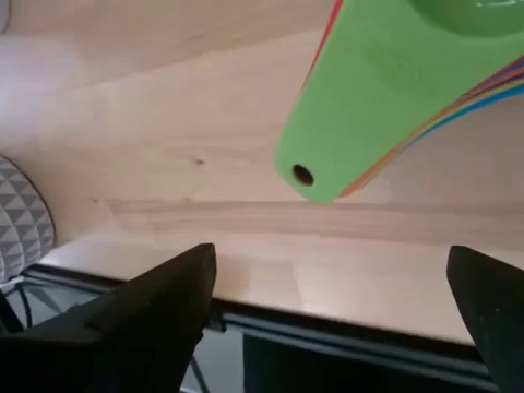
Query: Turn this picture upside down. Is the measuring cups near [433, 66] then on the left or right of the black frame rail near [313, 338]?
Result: left
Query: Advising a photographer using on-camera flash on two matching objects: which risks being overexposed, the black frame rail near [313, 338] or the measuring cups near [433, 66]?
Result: the measuring cups
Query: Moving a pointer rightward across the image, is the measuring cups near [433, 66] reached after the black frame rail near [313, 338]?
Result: yes
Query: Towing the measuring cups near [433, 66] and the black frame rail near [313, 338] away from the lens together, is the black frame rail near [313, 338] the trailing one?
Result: no
